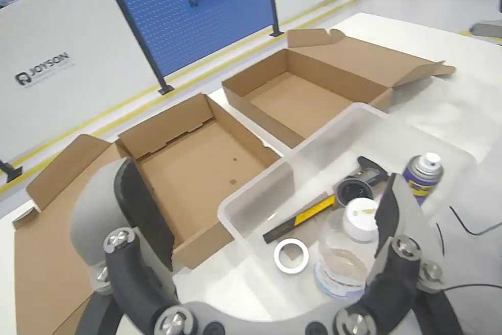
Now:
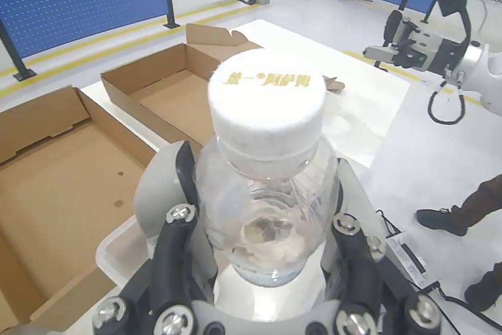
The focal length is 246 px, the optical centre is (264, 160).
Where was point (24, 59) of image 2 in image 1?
[165, 77]
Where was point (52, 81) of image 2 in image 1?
[187, 92]
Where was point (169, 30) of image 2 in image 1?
[274, 39]
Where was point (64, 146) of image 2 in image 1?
[196, 138]
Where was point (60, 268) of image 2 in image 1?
[193, 224]
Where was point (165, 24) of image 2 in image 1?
[271, 34]
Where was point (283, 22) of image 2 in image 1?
[390, 10]
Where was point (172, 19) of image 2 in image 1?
[276, 28]
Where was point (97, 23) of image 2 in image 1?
[215, 42]
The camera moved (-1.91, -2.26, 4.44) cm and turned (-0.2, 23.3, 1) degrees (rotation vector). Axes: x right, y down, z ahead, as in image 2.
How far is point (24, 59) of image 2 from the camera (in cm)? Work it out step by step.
Match in image 1: (165, 77)
Lens distortion: too large to triangulate
Estimated depth ≈ 187.3 cm
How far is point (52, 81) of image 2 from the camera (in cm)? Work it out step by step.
Match in image 1: (187, 92)
Lens distortion: too large to triangulate
Estimated depth ≈ 175.5 cm
